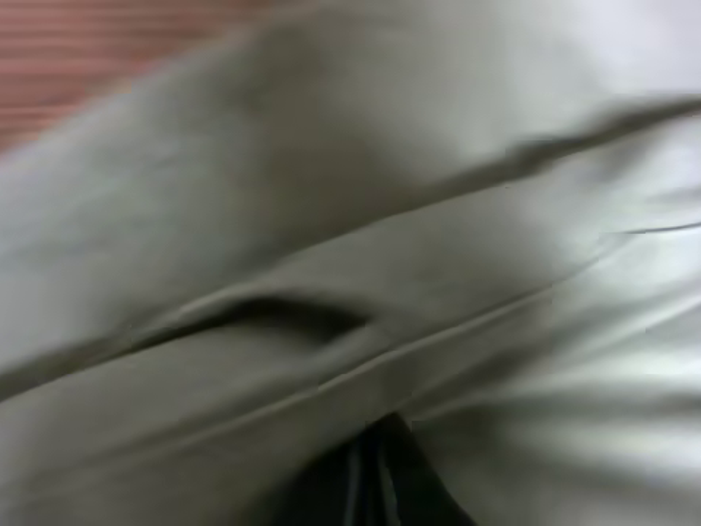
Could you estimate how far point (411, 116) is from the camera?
121mm

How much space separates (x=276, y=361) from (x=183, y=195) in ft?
0.152

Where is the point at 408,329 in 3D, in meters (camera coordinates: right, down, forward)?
(0.013, 0.015, 0.109)

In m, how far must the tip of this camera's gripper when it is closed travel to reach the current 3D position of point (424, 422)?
0.024

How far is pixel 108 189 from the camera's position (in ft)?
0.381

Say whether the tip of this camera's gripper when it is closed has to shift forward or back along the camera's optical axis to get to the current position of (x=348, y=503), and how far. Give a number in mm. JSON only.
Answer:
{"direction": "back", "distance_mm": 32}

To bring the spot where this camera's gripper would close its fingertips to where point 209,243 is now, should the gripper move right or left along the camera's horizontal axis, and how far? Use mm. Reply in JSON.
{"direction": "left", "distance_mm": 37}

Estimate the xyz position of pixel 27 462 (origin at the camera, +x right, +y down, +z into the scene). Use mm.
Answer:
(-71, 44, 106)

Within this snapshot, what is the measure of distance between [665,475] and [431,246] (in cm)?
8.0

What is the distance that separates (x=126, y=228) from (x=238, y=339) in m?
0.038

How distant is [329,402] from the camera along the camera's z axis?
0.349ft

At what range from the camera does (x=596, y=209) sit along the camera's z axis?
0.117 metres

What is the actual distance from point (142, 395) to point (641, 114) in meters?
0.143

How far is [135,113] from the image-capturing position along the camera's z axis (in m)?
0.119

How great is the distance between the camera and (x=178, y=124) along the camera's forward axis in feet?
0.392

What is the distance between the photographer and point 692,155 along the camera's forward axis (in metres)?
0.119

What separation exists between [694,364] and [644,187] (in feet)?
0.152

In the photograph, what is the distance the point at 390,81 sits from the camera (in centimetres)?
12.1

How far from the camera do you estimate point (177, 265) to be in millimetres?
114

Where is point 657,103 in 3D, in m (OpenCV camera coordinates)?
(0.083, -0.043, 0.123)

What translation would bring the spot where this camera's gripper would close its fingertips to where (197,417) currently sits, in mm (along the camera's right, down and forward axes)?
(-37, 1, 12)

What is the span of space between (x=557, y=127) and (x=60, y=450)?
0.141 m
